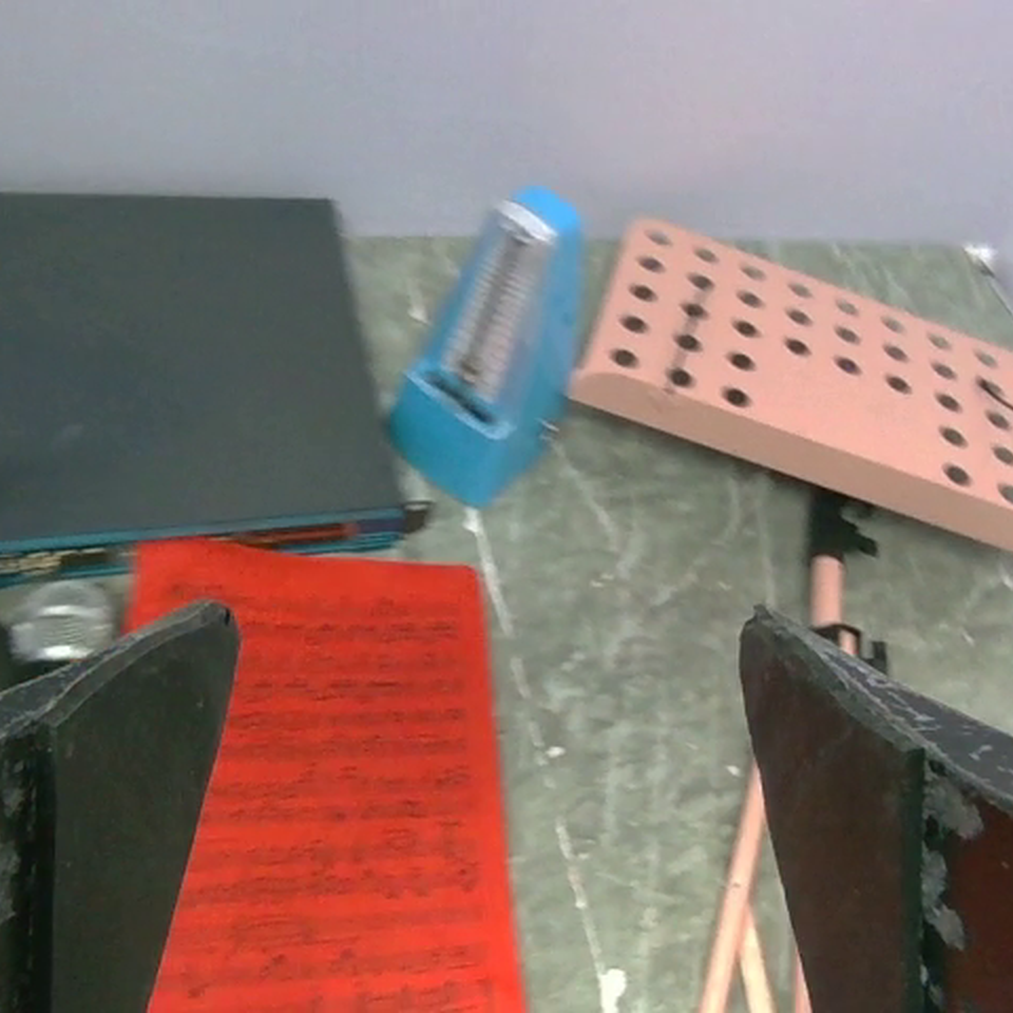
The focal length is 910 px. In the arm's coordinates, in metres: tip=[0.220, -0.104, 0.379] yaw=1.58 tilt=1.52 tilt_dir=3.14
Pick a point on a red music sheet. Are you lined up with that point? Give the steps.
Red music sheet: at (349, 897)
Where the gripper would land if it went straight down: (324, 986)
Error right in the image ≈ 0.007 m
Error up in the image ≈ 0.042 m
Image right, in the arm's axes = (cos(yaw), sin(yaw)) = (cos(1.58), sin(1.58)) = (-0.009, 1.000)
Image up, in the arm's axes = (-sin(yaw), cos(yaw)) = (-1.000, -0.009)
Move = error right * image right + error up * image up = 0.007 * (-0.009, 1.000) + 0.042 * (-1.000, -0.009) = (-0.042, 0.007) m
Goal = tip + move = (0.220, -0.104) + (-0.042, 0.007) = (0.178, -0.097) m
Distance to move = sqrt((-0.042)^2 + 0.007^2) = 0.043 m
Lined up (within 0.02 m)? 0.043 >= 0.02, so no
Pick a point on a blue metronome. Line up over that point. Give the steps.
Blue metronome: at (478, 402)
Where the gripper would land if it went straight down: (324, 986)
Error right in the image ≈ 0.046 m
Error up in the image ≈ 0.327 m
Image right, in the arm's axes = (cos(yaw), sin(yaw)) = (cos(1.58), sin(1.58)) = (-0.009, 1.000)
Image up, in the arm's axes = (-sin(yaw), cos(yaw)) = (-1.000, -0.009)
Move = error right * image right + error up * image up = 0.046 * (-0.009, 1.000) + 0.327 * (-1.000, -0.009) = (-0.327, 0.043) m
Goal = tip + move = (0.220, -0.104) + (-0.327, 0.043) = (-0.107, -0.061) m
Distance to move = sqrt((-0.327)^2 + 0.043^2) = 0.330 m
Already lined up (within 0.02 m)? 0.330 >= 0.02, so no
